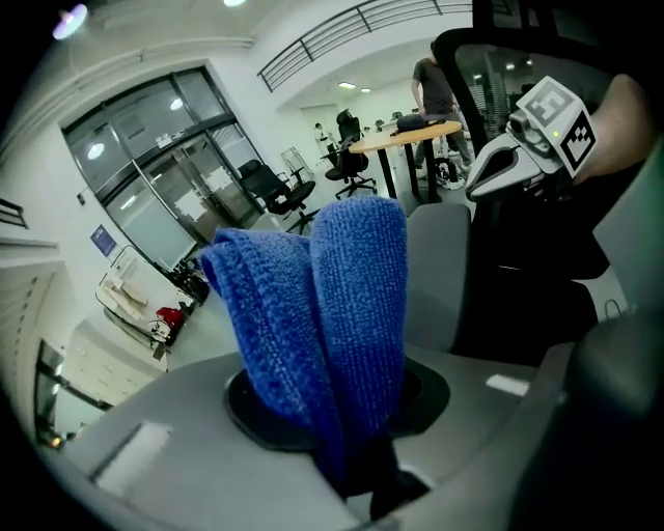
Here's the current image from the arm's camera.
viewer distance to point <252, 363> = 3.6 inches
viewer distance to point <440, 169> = 60.7 inches
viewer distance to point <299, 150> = 174.7 inches
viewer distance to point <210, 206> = 108.8 inches
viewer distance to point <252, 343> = 3.6 inches
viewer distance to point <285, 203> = 71.2 inches
